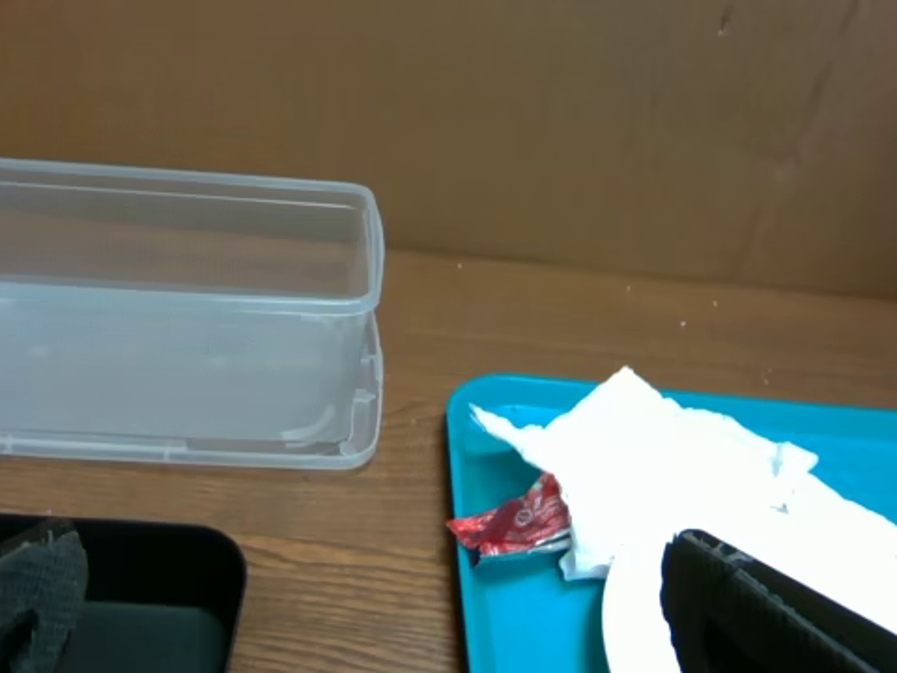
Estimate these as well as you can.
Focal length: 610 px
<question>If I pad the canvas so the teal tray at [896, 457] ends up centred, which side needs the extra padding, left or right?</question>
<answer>Right.</answer>
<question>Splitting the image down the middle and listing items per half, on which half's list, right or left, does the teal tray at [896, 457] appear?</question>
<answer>Right.</answer>
